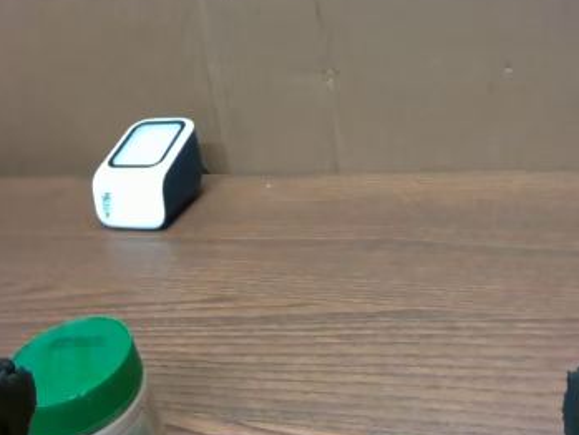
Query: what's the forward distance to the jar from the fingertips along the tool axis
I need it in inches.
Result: In the pointing direction, the distance still to close between the jaws and the jar is 4.5 inches.
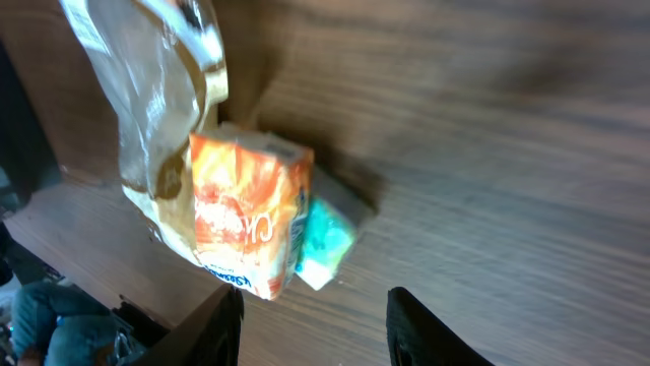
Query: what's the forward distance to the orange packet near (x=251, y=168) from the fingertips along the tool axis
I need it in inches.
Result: In the pointing direction, the distance still to close between the jaws and the orange packet is 2.2 inches.
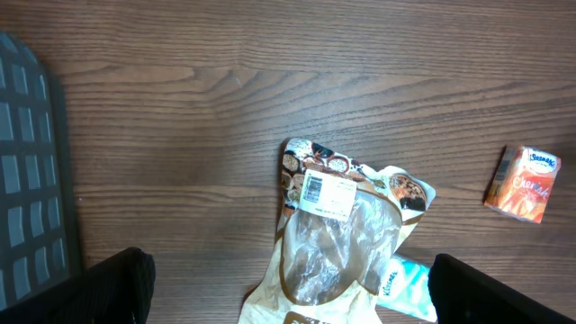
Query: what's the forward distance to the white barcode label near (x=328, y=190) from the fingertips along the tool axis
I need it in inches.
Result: In the pointing direction, the distance still to close between the jaws and the white barcode label near (x=328, y=190) is 6.3 inches.
